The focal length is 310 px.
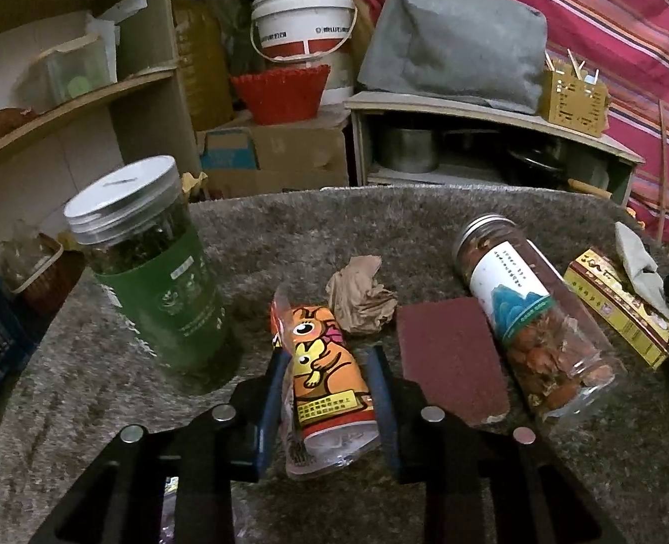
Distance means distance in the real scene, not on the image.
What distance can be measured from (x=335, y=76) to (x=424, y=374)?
84.5 cm

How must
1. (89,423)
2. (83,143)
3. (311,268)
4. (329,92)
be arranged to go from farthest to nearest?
(329,92) → (83,143) → (311,268) → (89,423)

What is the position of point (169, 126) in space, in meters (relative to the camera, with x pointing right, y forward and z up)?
(-0.374, 0.577, 0.335)

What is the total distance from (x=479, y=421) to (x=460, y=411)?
12mm

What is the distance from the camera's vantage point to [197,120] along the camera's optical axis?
62.6cm

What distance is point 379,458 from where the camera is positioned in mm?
133

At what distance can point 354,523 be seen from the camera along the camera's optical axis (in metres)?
0.107

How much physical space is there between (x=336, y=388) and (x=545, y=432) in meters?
0.124

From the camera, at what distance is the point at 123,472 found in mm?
45

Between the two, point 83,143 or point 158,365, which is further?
point 83,143

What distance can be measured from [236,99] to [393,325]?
0.877 m

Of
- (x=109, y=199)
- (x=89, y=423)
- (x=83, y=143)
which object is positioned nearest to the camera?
(x=109, y=199)

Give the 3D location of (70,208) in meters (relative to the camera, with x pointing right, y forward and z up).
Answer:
(-0.116, 0.097, 0.029)

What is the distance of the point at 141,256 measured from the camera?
0.109 m

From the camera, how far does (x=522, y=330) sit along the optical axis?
0.143 meters

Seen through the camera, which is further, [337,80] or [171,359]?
[337,80]

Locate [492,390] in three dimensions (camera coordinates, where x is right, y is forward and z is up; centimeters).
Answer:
(8.4, 14.1, -6.2)

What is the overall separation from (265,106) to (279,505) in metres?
0.691

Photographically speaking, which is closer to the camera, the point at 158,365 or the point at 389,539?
the point at 389,539

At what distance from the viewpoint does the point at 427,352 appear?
166 millimetres

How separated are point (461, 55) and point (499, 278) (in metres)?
0.670

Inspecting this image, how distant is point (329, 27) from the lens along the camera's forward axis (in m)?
0.640

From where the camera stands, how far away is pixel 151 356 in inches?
5.66
